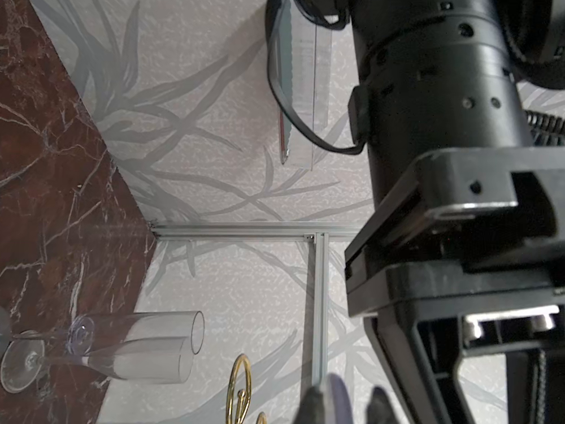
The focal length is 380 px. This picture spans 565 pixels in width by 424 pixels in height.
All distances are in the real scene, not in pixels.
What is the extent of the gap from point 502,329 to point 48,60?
66.2 centimetres

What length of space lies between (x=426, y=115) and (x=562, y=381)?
0.278 ft

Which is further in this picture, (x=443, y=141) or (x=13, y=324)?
(x=13, y=324)

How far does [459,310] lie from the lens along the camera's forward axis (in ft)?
0.299

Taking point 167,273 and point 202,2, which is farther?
point 167,273

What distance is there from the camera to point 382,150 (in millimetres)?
123

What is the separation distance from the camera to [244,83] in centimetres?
68.4

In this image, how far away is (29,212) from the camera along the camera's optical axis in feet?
1.856

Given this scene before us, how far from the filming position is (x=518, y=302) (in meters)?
0.092

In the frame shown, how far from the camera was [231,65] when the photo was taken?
66.2cm

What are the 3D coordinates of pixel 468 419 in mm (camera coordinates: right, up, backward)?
(47, -48, -93)

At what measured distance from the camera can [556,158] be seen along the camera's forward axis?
3.03 inches

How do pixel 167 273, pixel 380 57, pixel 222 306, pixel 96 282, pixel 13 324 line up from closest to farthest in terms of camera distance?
1. pixel 380 57
2. pixel 13 324
3. pixel 96 282
4. pixel 222 306
5. pixel 167 273

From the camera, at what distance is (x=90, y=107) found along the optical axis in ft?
2.476

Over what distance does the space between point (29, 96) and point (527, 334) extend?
2.065ft

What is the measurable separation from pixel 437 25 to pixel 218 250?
0.885 metres

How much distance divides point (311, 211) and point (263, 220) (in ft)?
0.404

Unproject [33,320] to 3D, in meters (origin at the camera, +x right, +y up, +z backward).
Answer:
(-0.327, -0.133, -0.581)

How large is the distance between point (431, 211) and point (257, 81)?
643 mm

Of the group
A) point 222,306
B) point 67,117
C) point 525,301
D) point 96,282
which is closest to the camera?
point 525,301

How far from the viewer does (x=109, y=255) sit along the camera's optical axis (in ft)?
2.476

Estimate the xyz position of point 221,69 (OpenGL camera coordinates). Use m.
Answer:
(-0.101, 0.231, -0.669)

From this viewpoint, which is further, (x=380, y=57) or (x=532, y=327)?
(x=380, y=57)
